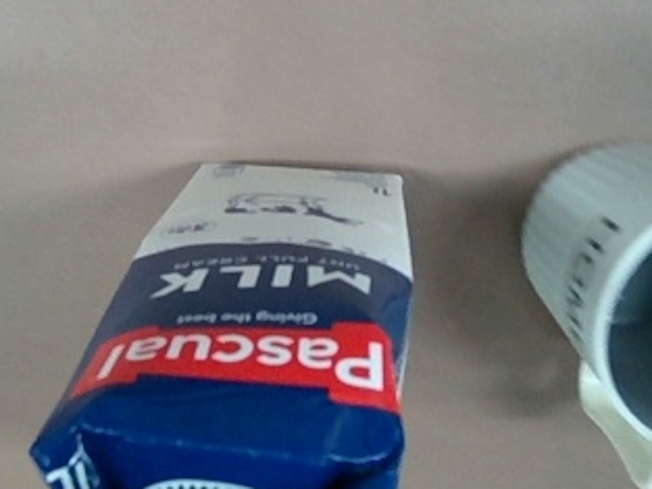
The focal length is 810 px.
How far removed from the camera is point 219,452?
0.124 meters

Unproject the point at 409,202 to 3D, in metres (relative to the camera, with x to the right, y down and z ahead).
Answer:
(0.032, -0.017, 0.320)

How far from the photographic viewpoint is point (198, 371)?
0.138 meters

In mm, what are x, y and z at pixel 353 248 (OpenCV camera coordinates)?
(7, 1, 204)

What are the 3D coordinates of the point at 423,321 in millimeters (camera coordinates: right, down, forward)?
(39, 31, 333)

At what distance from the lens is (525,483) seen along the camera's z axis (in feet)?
1.165

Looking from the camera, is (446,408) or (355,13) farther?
(446,408)

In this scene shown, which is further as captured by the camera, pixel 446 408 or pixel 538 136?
pixel 446 408

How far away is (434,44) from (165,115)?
10.5 centimetres

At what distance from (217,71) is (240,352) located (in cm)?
18.3

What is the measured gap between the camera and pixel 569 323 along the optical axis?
26.5cm

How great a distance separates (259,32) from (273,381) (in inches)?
7.63

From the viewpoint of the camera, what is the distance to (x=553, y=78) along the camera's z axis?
307mm

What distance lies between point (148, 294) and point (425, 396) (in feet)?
0.648

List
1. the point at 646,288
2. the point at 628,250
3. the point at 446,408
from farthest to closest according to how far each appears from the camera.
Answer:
the point at 446,408, the point at 646,288, the point at 628,250

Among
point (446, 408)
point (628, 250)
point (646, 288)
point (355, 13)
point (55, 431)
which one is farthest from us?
point (446, 408)

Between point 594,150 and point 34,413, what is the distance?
0.832 feet

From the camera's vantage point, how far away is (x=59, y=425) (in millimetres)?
127

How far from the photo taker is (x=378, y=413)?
0.133m

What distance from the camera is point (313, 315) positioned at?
16.0cm

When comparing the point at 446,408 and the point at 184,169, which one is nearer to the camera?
the point at 184,169

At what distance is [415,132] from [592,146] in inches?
2.68

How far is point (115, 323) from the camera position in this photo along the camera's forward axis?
0.521 feet
